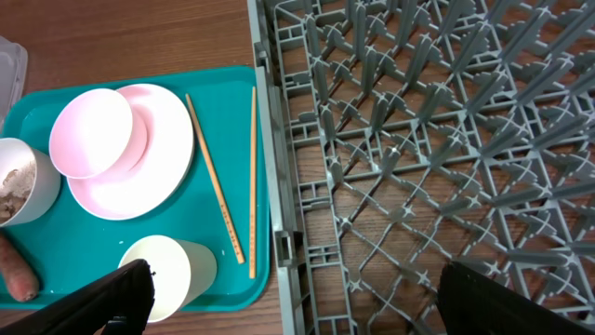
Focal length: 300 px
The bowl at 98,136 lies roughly 43.7 cm from the fingertips.
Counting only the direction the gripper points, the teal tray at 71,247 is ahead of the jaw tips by 24.2 cm.
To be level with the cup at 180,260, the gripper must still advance 14.3 cm.
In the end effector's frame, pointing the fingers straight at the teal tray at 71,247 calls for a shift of 29.9 cm to the left and 19.3 cm down.
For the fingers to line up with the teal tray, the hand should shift 29.9 cm to the left.
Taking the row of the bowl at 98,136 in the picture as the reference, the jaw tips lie below it.
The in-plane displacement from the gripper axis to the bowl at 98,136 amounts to 28.0 cm to the left and 6.6 cm down.
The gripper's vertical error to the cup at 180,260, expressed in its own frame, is 12.2 cm down.
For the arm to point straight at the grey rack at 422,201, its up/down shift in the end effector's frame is 10.1 cm down.
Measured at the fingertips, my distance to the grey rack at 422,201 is 27.3 cm.
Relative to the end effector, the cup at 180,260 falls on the left.
